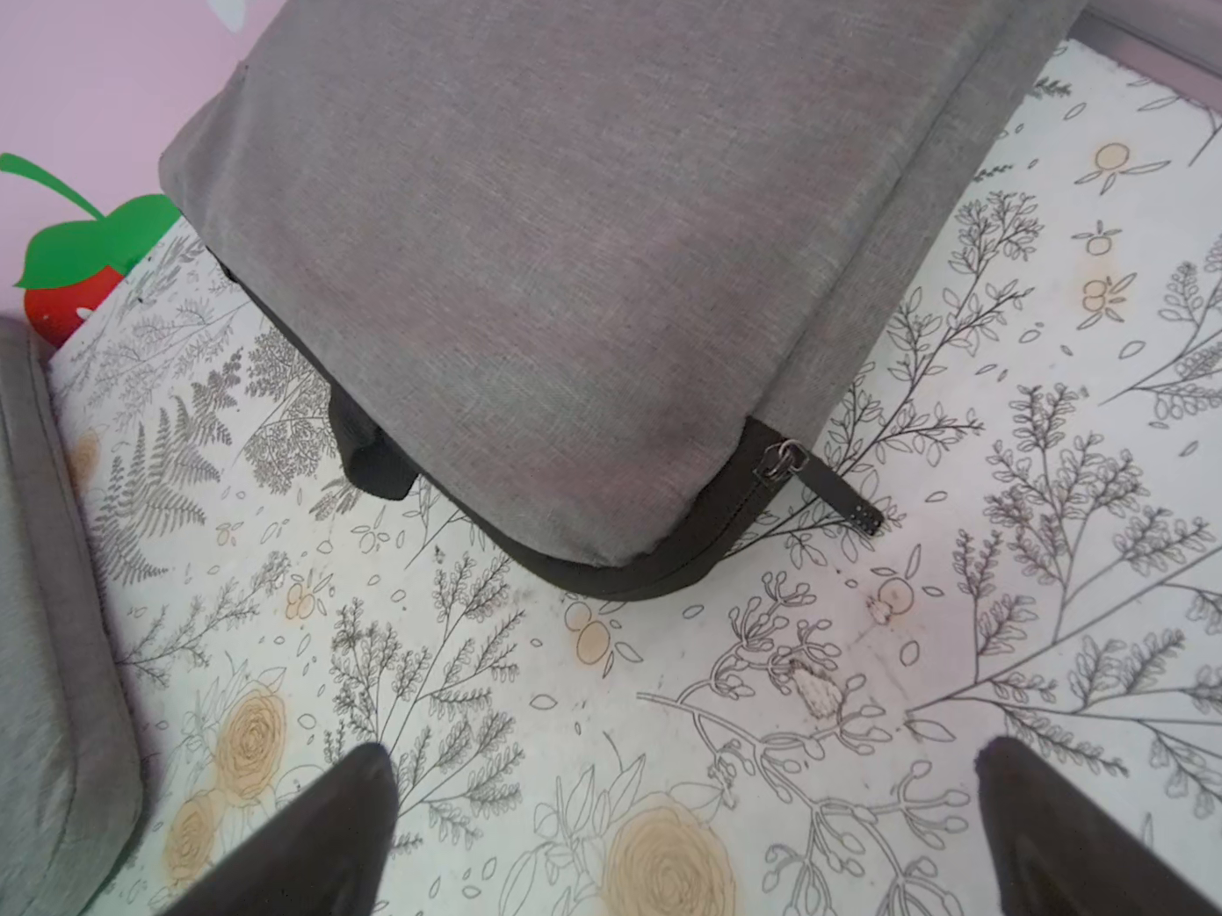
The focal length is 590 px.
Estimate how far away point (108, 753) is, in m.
0.24
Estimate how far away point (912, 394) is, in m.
0.18
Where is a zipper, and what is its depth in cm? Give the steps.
Position in the image: (784, 462)
Edges: (766, 453), (884, 516)
Span in the image = √((884 - 766)² + (516 - 453)²) = 134 px
Real span ≈ 3.9 cm
Distance = focal length × real span / span in the image = 590 × 3.9 / 134 = 17.2 cm
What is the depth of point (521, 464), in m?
0.17
